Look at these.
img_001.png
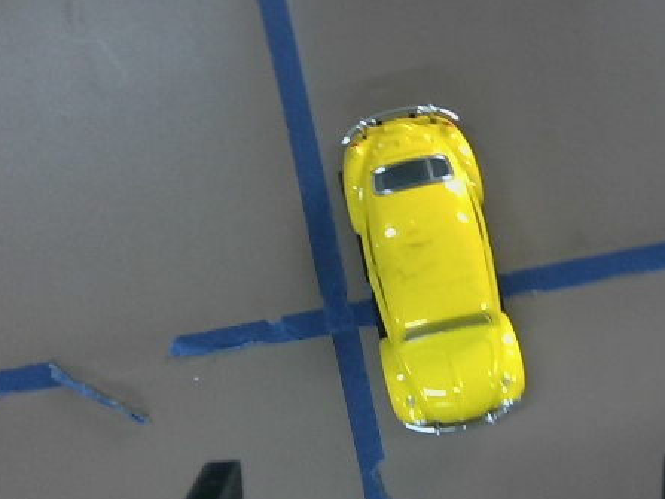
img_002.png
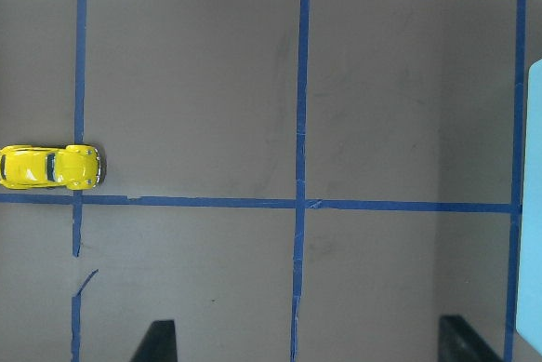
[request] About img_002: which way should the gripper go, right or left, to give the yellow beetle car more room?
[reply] Right.
